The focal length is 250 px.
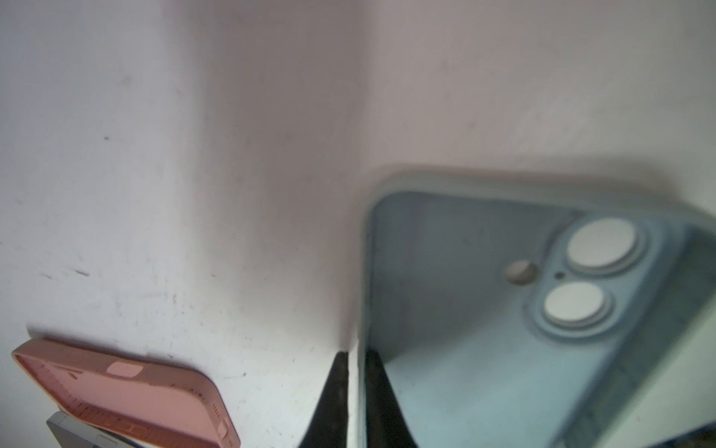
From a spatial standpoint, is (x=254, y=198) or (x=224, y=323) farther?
(x=224, y=323)

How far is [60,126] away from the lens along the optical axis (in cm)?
8.8

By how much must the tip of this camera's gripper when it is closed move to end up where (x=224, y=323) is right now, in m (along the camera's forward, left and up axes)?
(0.017, 0.058, 0.008)

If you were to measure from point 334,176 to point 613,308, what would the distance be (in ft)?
0.277

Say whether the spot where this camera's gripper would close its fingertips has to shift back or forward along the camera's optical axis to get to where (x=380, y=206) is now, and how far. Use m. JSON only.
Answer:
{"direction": "back", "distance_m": 0.024}

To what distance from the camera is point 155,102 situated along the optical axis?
7.5 centimetres

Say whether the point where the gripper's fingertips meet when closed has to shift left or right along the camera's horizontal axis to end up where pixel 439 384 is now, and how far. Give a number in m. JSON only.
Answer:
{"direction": "right", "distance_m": 0.032}

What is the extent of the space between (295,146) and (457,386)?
3.82 inches

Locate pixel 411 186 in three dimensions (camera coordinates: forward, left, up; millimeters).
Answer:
(65, -14, 8)

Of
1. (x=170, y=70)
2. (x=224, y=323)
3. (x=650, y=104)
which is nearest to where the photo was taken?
(x=650, y=104)

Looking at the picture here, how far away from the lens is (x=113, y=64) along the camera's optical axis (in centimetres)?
7.3

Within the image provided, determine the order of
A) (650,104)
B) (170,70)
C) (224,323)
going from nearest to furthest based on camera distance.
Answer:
(650,104), (170,70), (224,323)

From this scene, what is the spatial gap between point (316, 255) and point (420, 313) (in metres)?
0.038

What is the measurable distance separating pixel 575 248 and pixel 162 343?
0.181 meters

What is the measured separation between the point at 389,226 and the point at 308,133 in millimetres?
33

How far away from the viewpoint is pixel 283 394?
0.123 meters

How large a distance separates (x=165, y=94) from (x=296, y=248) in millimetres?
57

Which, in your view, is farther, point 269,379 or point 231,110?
point 269,379

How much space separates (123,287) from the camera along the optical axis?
11.9cm

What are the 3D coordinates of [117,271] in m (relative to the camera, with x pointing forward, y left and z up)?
(0.115, 0.110, -0.022)

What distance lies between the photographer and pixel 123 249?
107 mm

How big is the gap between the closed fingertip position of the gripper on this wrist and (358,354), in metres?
0.003

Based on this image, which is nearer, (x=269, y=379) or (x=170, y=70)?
(x=170, y=70)

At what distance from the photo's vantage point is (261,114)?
0.068m

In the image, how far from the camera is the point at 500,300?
0.074 meters

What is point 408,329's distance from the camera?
0.086 m

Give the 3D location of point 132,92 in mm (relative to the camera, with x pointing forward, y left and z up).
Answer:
(75, 67, 36)
